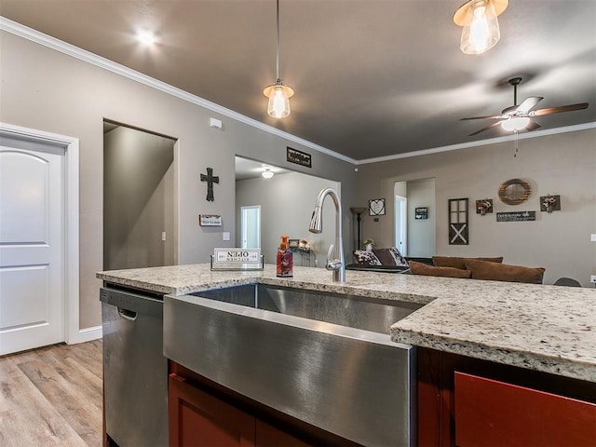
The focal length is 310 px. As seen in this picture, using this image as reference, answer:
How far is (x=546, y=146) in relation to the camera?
16.6ft

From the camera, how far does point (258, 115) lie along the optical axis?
4.28 metres

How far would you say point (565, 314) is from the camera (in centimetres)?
74

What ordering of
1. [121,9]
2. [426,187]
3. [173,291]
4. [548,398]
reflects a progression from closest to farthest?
[548,398] < [173,291] < [121,9] < [426,187]

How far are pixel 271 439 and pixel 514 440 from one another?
533 millimetres

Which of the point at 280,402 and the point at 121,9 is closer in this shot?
the point at 280,402

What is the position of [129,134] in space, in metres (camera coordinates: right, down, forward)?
(-2.40, -1.27, 4.44)

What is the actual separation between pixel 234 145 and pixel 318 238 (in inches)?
139

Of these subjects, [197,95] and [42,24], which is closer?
[42,24]

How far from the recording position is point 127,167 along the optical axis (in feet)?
14.7

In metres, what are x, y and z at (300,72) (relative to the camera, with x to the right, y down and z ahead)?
(0.02, -1.53, 3.15)

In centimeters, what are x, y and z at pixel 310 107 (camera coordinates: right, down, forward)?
(16, -151, 404)

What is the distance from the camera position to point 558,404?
0.47 metres

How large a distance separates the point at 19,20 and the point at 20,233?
167 centimetres

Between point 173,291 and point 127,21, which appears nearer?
point 173,291

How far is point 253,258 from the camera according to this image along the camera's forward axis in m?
1.68

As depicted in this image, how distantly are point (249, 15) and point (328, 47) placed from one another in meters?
0.75

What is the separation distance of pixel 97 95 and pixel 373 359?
3.45 metres

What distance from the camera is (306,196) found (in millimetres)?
7238

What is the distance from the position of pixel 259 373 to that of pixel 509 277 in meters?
2.47

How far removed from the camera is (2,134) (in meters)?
2.44

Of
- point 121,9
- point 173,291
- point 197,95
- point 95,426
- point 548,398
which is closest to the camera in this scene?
point 548,398

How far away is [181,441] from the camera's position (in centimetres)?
102
